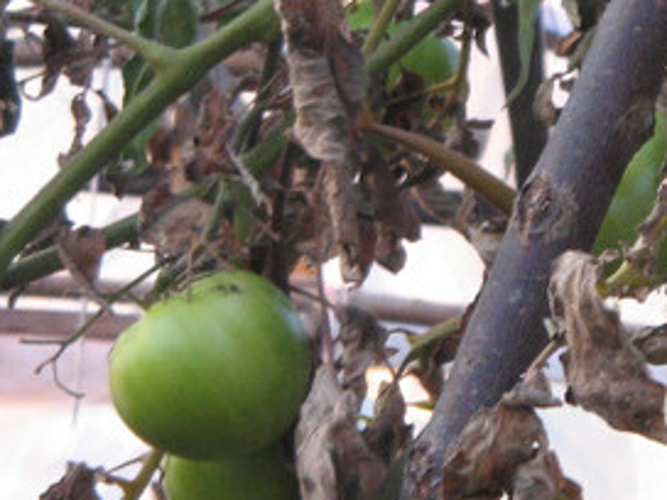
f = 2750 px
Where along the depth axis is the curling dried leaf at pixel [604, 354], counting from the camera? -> The camera is 28.2 in from the curling dried leaf at pixel [604, 354].
